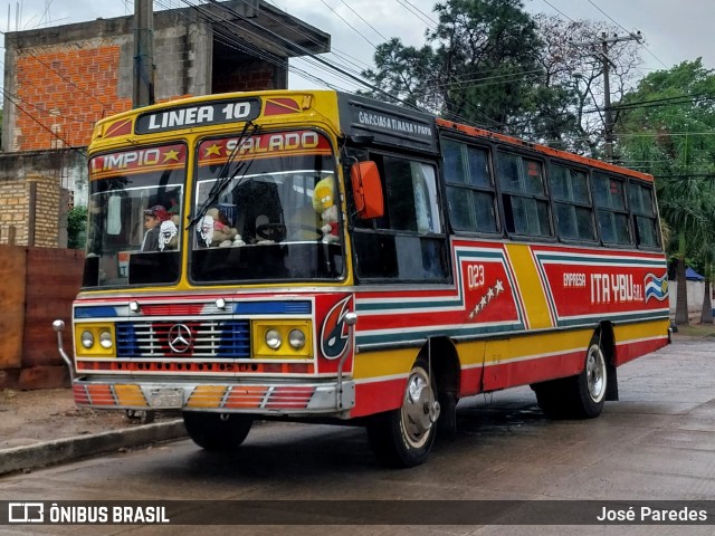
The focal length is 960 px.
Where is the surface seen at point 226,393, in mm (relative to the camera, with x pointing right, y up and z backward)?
(-974, -933, -7094)

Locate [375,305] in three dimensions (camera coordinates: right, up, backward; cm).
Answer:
(14, -29, -747)

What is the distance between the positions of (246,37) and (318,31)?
1855 mm

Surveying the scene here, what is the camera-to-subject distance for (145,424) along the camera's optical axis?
32.9ft

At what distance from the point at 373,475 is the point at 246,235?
231 cm

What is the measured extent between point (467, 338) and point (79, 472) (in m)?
3.63

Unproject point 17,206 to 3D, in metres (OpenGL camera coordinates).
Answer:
(-6.20, 1.13, -17.41)

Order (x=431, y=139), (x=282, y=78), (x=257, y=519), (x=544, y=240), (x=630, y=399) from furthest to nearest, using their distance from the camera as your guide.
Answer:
(x=282, y=78) → (x=630, y=399) → (x=544, y=240) → (x=431, y=139) → (x=257, y=519)

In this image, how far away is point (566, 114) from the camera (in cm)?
3981

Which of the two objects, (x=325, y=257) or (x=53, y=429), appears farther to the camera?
(x=53, y=429)

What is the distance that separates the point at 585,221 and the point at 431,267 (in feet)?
13.6

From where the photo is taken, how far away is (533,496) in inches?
282

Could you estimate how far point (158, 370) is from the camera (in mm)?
7449

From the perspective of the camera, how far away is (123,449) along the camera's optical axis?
9422mm

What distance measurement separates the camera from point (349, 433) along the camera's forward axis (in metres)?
10.5

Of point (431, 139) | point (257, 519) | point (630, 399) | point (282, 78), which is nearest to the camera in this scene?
point (257, 519)

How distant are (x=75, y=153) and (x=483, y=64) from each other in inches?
808

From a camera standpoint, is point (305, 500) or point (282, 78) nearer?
point (305, 500)

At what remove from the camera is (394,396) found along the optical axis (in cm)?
771

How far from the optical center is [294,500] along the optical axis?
7047mm

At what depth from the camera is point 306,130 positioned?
7277mm

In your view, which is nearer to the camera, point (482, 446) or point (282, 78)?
point (482, 446)

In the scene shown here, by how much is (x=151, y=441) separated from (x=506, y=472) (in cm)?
379
